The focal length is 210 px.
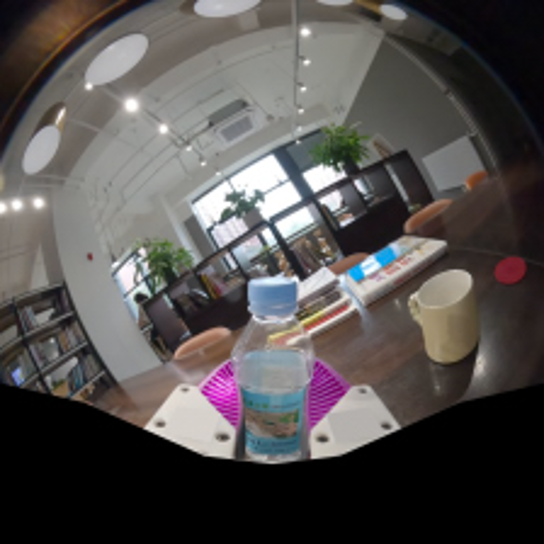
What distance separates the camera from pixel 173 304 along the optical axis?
1800 mm

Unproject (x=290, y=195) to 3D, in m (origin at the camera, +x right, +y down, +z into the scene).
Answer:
(0.511, -2.215, 5.941)

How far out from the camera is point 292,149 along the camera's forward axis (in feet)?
18.57

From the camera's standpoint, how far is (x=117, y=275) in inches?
229.09

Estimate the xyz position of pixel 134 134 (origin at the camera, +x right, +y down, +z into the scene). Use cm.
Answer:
(-249.1, -246.5, 256.6)

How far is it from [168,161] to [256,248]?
3230 mm

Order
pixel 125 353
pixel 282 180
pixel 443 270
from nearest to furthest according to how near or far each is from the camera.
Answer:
pixel 443 270 < pixel 125 353 < pixel 282 180

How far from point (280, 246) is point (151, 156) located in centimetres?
402.5

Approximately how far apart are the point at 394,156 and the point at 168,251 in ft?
7.55

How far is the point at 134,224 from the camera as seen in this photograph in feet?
18.38

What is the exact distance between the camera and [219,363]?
641mm

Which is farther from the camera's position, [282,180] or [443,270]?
[282,180]

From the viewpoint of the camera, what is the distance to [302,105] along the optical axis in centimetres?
435.9

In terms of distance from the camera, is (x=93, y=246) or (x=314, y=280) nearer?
(x=314, y=280)

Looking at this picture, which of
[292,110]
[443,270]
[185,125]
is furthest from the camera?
[292,110]

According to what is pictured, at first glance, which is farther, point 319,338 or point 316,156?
point 316,156

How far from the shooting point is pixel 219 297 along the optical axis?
5.619ft

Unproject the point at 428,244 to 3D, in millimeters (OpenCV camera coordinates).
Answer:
(431, -75, 466)

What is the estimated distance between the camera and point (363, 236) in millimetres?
1551

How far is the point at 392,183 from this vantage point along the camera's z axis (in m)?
1.52

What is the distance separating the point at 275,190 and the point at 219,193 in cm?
170.4

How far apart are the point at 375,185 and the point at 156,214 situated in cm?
586.6

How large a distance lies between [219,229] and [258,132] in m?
3.15
